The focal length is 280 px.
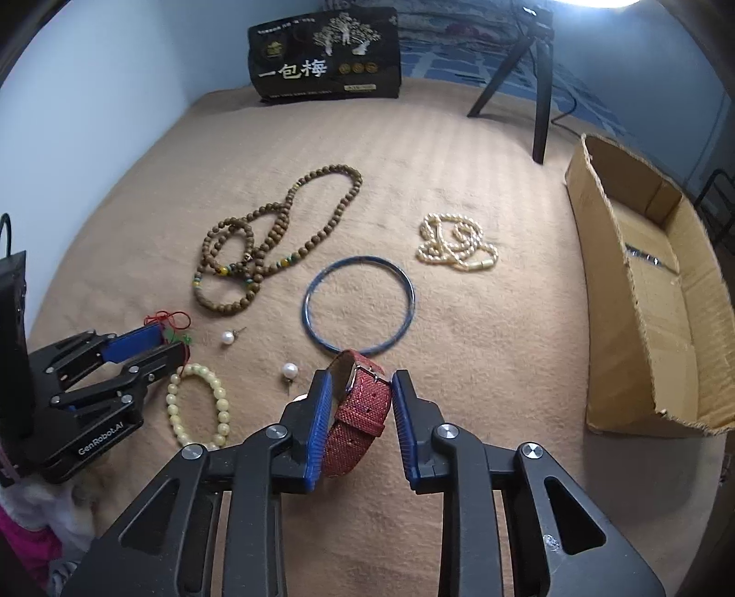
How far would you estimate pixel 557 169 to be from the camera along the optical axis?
9.32 inches

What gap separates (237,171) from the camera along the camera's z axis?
10.62 inches

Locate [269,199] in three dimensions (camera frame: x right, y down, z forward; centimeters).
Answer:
(-8.5, -9.7, 23.7)

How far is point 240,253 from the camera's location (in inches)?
8.20

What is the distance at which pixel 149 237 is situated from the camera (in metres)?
0.239

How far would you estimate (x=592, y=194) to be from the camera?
0.145m

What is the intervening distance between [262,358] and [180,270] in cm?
12.3

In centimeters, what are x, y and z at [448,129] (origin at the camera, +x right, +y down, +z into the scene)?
(10.2, -20.9, 27.7)

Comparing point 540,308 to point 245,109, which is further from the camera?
point 245,109

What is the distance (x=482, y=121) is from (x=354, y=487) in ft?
1.335

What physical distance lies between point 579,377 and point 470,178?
19.0cm

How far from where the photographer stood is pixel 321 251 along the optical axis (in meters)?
0.199

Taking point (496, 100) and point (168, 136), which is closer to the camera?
point (496, 100)

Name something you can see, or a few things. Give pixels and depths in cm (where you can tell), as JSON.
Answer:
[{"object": "bangle", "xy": [408, 317]}, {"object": "tan blanket", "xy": [459, 367], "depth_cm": 15.1}, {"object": "cardboard box", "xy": [611, 321]}]

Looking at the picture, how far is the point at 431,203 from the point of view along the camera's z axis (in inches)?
8.42

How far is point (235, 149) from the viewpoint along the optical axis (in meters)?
0.299

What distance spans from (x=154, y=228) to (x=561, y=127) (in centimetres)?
57.5

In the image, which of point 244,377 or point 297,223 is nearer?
point 244,377
